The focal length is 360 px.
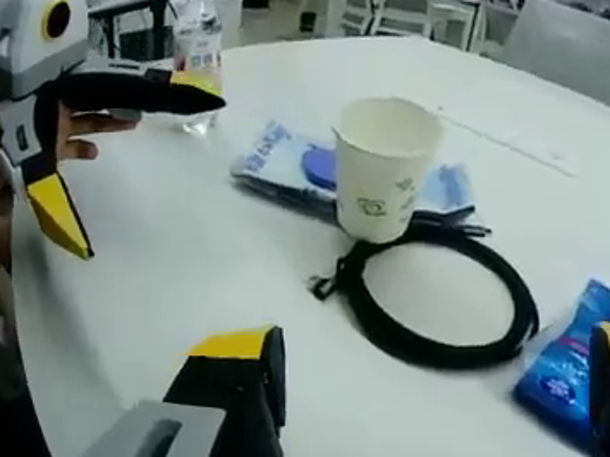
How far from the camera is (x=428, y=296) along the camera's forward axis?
9.35 inches

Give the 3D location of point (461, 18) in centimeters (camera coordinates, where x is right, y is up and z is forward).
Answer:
(135.2, 196.4, 277.8)

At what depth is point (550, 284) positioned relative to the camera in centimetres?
24.0

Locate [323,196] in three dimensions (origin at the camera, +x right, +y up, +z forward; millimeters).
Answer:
(15, 26, 298)

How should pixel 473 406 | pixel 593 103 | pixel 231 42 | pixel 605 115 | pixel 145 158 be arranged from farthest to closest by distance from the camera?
pixel 231 42
pixel 593 103
pixel 605 115
pixel 145 158
pixel 473 406

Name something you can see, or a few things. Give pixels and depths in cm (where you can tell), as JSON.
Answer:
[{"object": "tabletop", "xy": [191, 267], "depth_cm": 25.6}, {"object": "black cable coil", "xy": [444, 298]}, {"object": "white paper cup", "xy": [385, 169], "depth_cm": 20.1}]

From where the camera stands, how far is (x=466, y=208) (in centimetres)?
27.5

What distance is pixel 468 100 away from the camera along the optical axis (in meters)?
0.589

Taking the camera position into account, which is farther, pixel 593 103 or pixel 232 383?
pixel 593 103

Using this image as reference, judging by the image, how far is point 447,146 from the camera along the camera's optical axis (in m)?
0.430

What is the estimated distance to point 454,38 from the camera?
2.922m

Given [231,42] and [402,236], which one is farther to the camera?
[231,42]

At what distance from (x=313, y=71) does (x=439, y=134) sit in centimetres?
51.4

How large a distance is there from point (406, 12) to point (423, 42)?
1.913 m

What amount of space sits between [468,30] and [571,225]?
3.316 meters

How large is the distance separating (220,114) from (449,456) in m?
0.449

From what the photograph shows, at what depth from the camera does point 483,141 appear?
0.451 meters

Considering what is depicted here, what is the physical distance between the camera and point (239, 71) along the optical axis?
0.637 meters
